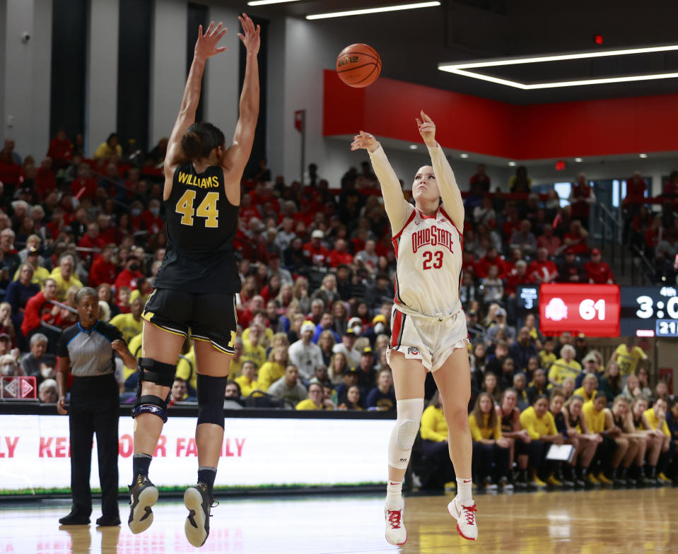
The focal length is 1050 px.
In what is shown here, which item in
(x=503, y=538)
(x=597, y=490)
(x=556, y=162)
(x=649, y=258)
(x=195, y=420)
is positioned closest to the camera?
(x=503, y=538)

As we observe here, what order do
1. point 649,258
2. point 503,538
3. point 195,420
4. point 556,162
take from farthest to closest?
point 556,162 → point 649,258 → point 195,420 → point 503,538

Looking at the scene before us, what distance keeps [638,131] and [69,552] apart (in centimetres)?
2380

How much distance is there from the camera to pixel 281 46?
81.9ft

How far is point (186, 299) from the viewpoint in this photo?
5172mm

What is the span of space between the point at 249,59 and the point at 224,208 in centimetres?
88

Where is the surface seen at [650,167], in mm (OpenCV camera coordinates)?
(8448, -2960, 28438)

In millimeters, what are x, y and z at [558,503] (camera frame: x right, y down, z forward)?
(2341, 2412, 11172)

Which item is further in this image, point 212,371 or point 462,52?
point 462,52

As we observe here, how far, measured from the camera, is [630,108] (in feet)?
90.7

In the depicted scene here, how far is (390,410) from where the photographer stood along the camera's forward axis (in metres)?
12.6

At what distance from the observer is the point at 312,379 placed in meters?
13.2

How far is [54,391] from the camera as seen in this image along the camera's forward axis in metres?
10.8

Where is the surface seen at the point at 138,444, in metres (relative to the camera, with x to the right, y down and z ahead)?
(-0.98, 0.81, 5.11)

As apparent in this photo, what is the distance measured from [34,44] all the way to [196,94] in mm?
16771

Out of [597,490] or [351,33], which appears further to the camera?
[351,33]

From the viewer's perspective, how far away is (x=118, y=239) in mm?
16531

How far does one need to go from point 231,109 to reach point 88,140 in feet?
12.1

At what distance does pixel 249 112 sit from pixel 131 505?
6.66 ft

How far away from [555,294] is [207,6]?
451 inches

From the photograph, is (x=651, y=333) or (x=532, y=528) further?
(x=651, y=333)

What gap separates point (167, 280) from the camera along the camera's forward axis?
5219mm

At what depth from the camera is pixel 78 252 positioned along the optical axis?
15703mm
